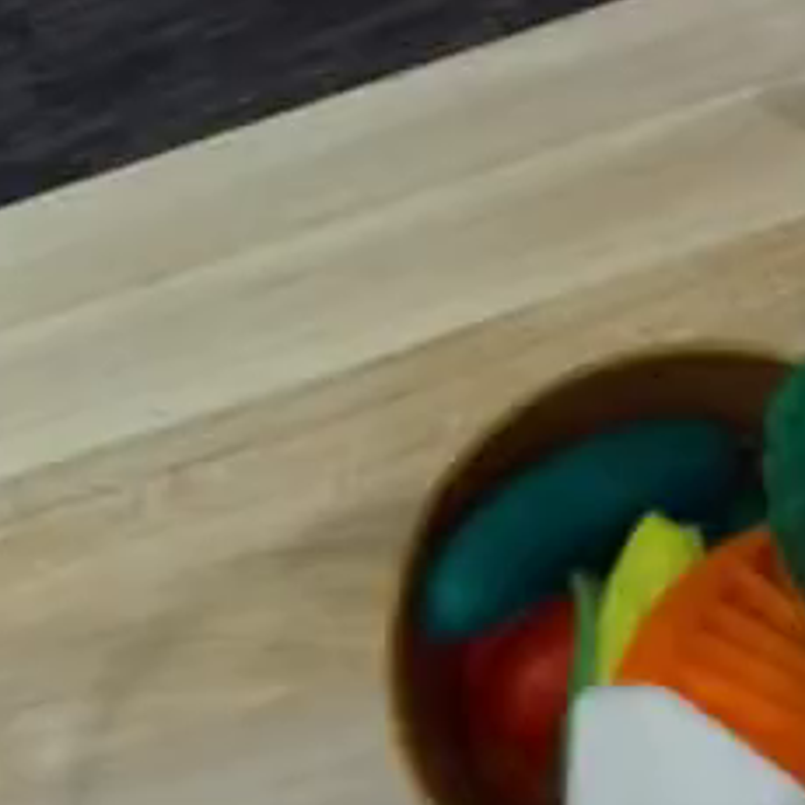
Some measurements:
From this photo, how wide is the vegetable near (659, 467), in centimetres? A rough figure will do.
3
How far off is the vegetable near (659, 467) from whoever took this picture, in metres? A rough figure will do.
0.32
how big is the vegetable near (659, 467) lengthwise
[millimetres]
88
